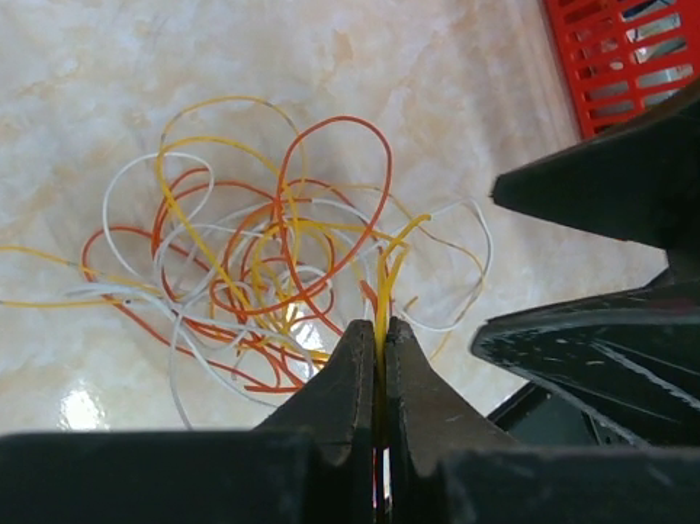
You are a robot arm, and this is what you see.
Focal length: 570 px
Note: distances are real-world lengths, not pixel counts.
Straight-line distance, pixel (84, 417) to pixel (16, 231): 3.8 inches.
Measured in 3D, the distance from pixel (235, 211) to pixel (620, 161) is 8.0 inches.
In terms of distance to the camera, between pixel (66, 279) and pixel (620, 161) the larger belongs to pixel (66, 279).
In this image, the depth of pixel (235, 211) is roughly 12.8 inches.
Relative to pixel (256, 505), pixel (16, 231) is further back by 9.6 inches.
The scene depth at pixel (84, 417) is 11.3 inches.
